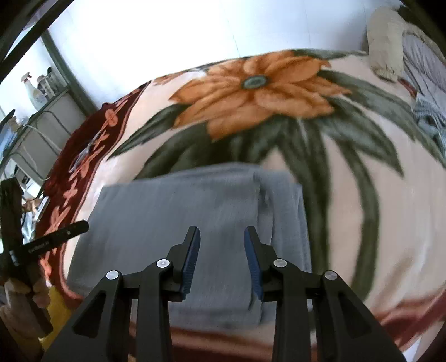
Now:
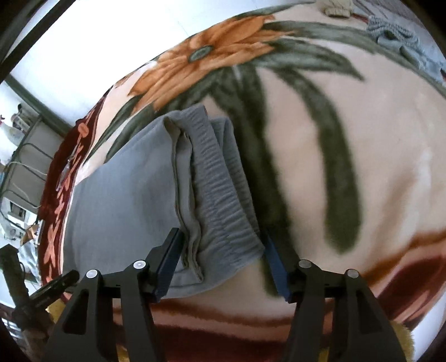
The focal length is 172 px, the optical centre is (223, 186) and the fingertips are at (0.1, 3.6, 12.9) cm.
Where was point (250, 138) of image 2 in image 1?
[315, 213]
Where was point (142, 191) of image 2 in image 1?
[213, 237]
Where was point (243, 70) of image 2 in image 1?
[308, 131]
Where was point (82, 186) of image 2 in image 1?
[115, 191]
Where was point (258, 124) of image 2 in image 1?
[323, 202]
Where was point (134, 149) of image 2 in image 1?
[200, 185]
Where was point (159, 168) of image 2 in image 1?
[238, 220]
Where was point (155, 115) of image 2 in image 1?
[214, 145]
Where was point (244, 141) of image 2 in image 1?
[309, 213]
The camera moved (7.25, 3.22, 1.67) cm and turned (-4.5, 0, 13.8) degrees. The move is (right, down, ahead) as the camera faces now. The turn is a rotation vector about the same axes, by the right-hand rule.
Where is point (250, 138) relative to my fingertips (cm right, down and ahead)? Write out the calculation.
Same point in image 1: (315, 213)
Lens distortion: too large to triangulate
Estimated depth ≈ 13.7 cm
Right of the camera ≈ 2.2 cm
Down from the camera ≈ -4.0 cm
From the fingertips = (right, down, depth) − fingertips = (2.2, -4.0, 13.7) − (0.1, 3.6, 12.9) = (2.1, -7.6, 0.8) cm
Would closing now pinch that exact spot? no
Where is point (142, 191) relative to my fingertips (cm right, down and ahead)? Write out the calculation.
Same point in image 1: (213, 237)
Lens distortion: too large to triangulate
Estimated depth ≈ 14.4 cm
Right of the camera ≈ -7.4 cm
Down from the camera ≈ 0.4 cm
From the fingertips = (right, down, depth) − fingertips = (-7.4, 0.4, 14.4) − (0.1, 3.6, 12.9) = (-7.5, -3.2, 1.5) cm
Would closing now pinch that exact spot? no
